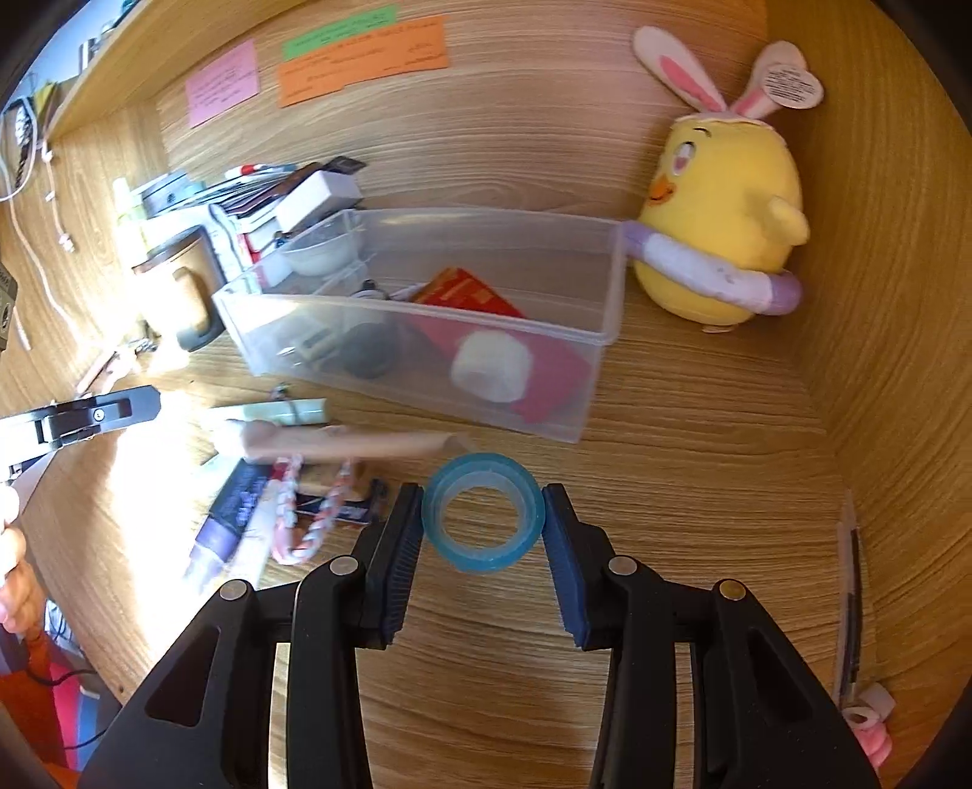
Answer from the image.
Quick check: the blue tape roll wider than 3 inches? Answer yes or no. no
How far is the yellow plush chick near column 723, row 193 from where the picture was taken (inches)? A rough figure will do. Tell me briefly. Roughly 7 inches.
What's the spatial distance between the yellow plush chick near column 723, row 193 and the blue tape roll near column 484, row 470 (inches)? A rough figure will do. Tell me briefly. 9 inches
